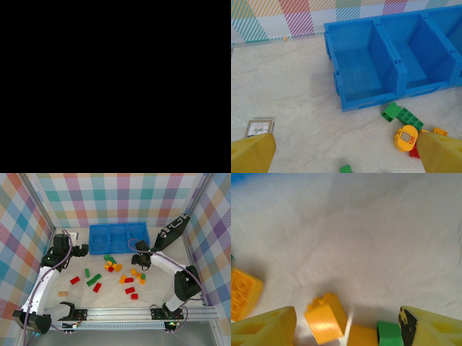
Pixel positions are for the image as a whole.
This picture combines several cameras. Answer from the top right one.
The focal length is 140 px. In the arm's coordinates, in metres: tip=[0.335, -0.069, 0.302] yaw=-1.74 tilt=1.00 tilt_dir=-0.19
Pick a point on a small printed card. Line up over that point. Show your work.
Small printed card: at (260, 128)
Going straight down, the gripper lands at: (341, 162)
Gap right in the picture ≈ -0.204 m
Gap up in the picture ≈ 0.076 m
Picture right, in the arm's axes = (cos(yaw), sin(yaw)) = (cos(-1.74), sin(-1.74)) = (-0.168, -0.986)
Picture up, in the arm's axes = (-sin(yaw), cos(yaw)) = (0.986, -0.168)
Move = gap right · picture right + gap up · picture up = -0.204 · (-0.168, -0.986) + 0.076 · (0.986, -0.168) = (0.109, 0.188) m
Goal = tip + move = (0.335, -0.069) + (0.109, 0.188) = (0.444, 0.119) m
Distance to move = √(0.109² + 0.188²) = 0.217 m
Lined up before the move (within 0.02 m)? 0.217 ≥ 0.02, so no
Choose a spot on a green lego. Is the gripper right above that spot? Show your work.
Green lego: at (392, 110)
Going straight down, the gripper lands at: (341, 162)
Gap right in the picture ≈ 0.129 m
Gap up in the picture ≈ 0.115 m
Picture right, in the arm's axes = (cos(yaw), sin(yaw)) = (cos(-1.74), sin(-1.74)) = (-0.168, -0.986)
Picture up, in the arm's axes = (-sin(yaw), cos(yaw)) = (0.986, -0.168)
Move = gap right · picture right + gap up · picture up = 0.129 · (-0.168, -0.986) + 0.115 · (0.986, -0.168) = (0.092, -0.147) m
Goal = tip + move = (0.335, -0.069) + (0.092, -0.147) = (0.427, -0.216) m
Distance to move = √(0.092² + (-0.147)²) = 0.173 m
Lined up (within 0.02 m)? 0.173 ≥ 0.02, so no
